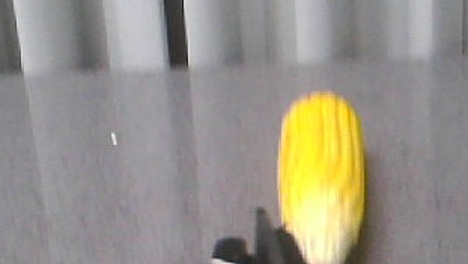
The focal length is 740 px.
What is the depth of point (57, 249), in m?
0.409
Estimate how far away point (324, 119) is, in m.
0.452
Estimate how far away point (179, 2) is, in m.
0.769
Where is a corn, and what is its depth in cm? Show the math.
Location: (321, 142)
Edges: (279, 186), (363, 186)
Apparent size = 363 - 279 = 84 px
Physical size ~ 4.4 cm
Depth = focal length * physical size / apparent size = 740 * 4.4 / 84 = 38.8 cm
